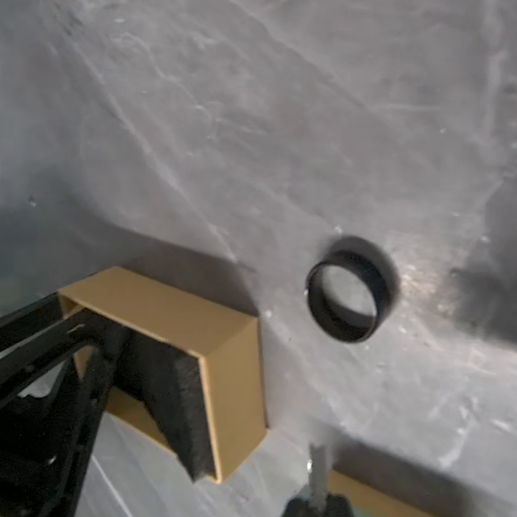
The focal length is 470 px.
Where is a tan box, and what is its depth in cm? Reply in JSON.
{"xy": [196, 326], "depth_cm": 15.7}
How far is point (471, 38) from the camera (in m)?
0.094
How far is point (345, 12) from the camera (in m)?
0.107
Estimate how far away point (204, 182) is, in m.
0.151
